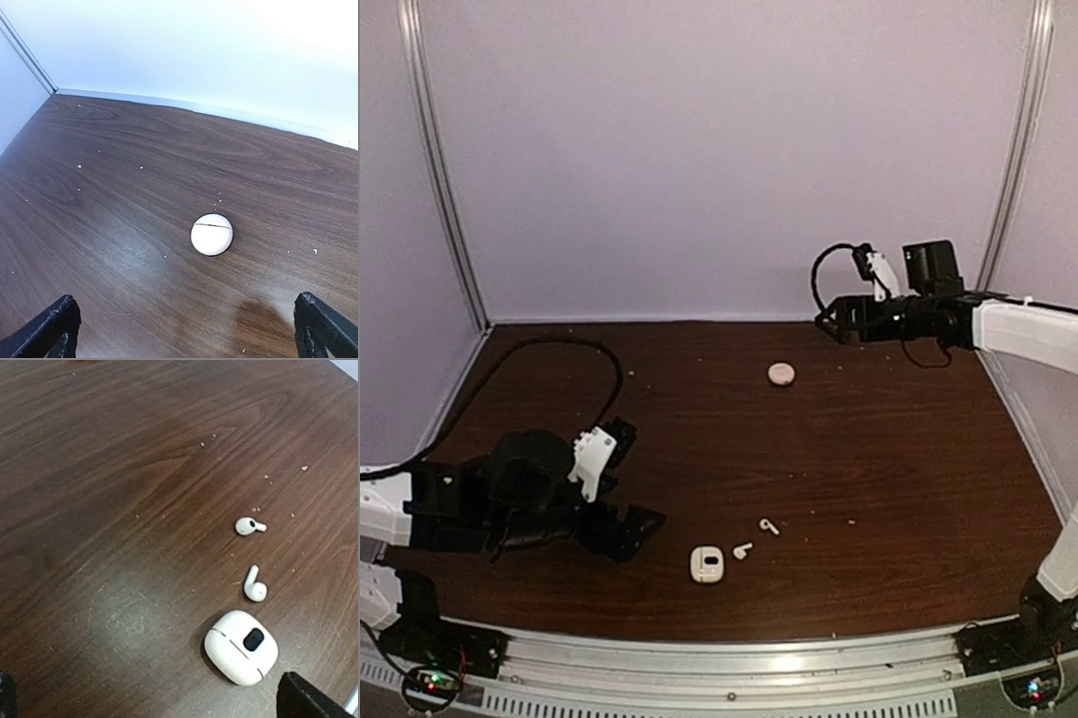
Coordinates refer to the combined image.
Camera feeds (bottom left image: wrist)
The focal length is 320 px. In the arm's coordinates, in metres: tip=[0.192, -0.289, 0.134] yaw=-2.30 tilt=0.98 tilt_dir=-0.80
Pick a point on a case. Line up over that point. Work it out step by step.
Case: pixel (237, 652)
Spot straight below the gripper: (126, 699)
Gap right in the picture ≈ 0.073 m
Gap up in the picture ≈ 0.031 m
Picture right, in the arm's axes = (cos(yaw), sin(yaw)) = (cos(-2.30), sin(-2.30)) = (-0.666, -0.746)
Picture up, in the arm's axes = (-sin(yaw), cos(yaw)) = (0.746, -0.666)
Move = gap right × picture right + gap up × picture up = 0.073 × (-0.666, -0.746) + 0.031 × (0.746, -0.666) = (-0.025, -0.075) m
New position = tip + move = (0.192, -0.289) + (-0.025, -0.075) = (0.167, -0.364) m
Distance to move = √((-0.025)² + (-0.075)²) = 0.079 m
Already lined up (within 0.02 m)? 0.079 ≥ 0.02, so no
